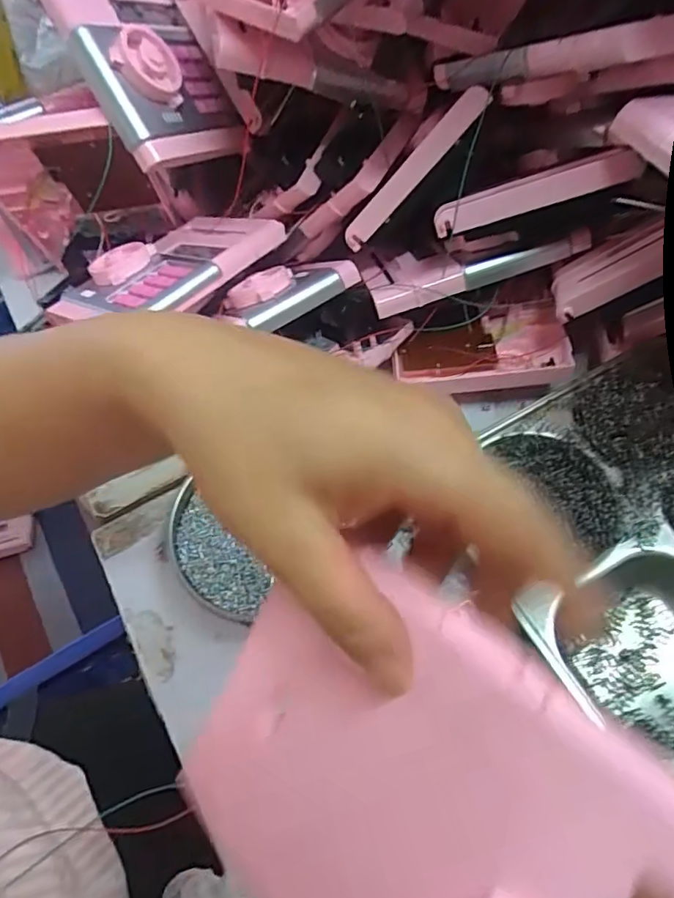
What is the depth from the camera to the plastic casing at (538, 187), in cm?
35.8
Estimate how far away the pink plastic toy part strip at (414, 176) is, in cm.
38.1
